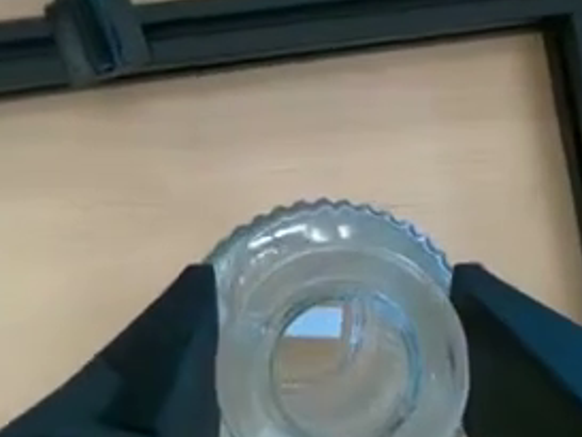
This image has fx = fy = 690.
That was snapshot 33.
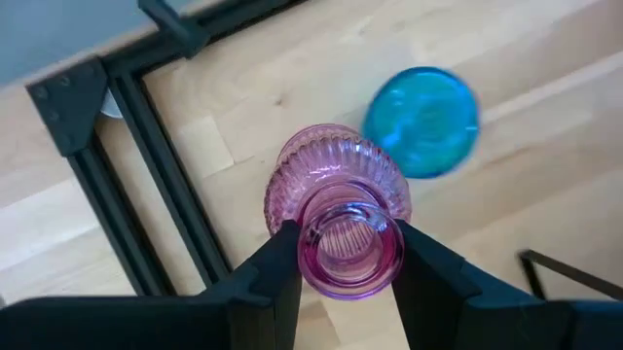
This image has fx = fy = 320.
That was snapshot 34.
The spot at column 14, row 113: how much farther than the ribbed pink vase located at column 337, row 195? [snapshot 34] It's 15.4 cm farther away.
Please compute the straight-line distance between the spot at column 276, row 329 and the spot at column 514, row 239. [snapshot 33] Just about 15.0 cm.
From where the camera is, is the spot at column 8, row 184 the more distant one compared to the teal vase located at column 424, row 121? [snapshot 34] Yes
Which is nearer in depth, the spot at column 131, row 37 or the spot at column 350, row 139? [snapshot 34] Looks like the spot at column 350, row 139.
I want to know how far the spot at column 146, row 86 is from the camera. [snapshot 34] Roughly 26.2 cm.
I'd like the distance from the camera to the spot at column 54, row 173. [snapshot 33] I'd estimate 21.3 cm.
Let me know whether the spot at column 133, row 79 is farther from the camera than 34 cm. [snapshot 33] No
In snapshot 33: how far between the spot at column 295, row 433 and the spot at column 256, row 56 About 13.9 cm, straight-line.
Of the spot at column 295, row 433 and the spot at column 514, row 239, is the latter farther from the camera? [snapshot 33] Yes
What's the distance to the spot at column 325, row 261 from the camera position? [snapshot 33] That's 10.4 cm.
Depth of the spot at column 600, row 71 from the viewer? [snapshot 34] It's about 27.2 cm away.
